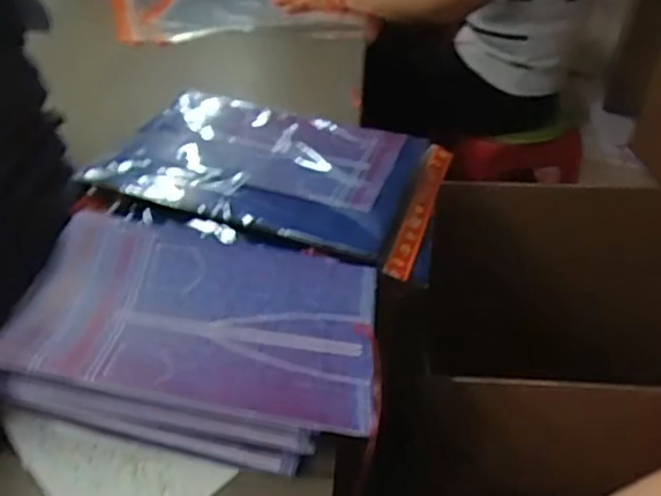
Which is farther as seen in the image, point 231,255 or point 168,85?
point 168,85

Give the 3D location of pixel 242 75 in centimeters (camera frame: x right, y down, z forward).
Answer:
(-20.5, -40.2, 150.8)

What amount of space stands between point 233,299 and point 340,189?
24.4cm

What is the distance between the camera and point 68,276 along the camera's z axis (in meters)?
0.646

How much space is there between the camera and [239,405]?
1.771 feet

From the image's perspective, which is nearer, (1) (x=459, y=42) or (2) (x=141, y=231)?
(2) (x=141, y=231)

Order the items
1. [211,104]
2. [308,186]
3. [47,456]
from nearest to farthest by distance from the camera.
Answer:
[47,456]
[308,186]
[211,104]

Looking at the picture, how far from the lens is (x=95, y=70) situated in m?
1.496

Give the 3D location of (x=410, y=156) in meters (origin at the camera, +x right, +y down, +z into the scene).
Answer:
(0.112, -0.129, 0.906)

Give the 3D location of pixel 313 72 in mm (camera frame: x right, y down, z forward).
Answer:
(-40, -405, 1487)

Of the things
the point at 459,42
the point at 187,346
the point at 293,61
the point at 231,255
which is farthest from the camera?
the point at 459,42

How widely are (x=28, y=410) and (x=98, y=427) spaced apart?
0.065 metres

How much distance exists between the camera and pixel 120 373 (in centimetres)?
54.5

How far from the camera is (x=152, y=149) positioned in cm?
89.7

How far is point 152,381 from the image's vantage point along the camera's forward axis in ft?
1.799

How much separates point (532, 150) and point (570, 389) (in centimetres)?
95.9

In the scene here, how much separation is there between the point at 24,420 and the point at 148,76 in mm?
1102

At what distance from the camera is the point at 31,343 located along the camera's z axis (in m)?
0.557

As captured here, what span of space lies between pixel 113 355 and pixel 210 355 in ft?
0.281

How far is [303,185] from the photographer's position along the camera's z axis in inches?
33.03

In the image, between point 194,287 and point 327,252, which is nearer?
point 194,287

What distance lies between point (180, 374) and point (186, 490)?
99 mm

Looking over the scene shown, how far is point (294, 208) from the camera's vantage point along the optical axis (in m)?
0.788
